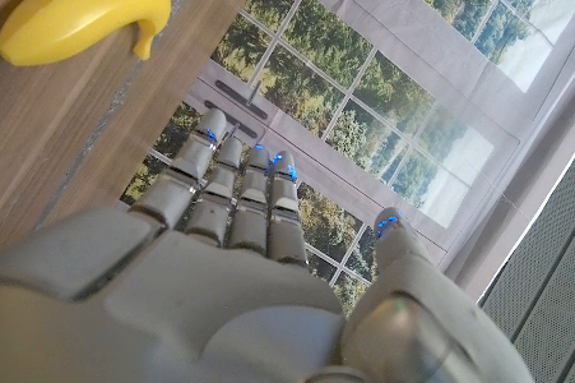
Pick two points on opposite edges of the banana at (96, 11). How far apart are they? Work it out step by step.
True size ≈ 12.2 cm
Endpoints: (8, 16), (171, 8)
Size in pixels = sqrt((171 - 8)^2 + (16 - 8)^2) = 163 px
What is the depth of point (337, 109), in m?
0.664
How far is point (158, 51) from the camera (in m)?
0.364
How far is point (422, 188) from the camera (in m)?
0.724
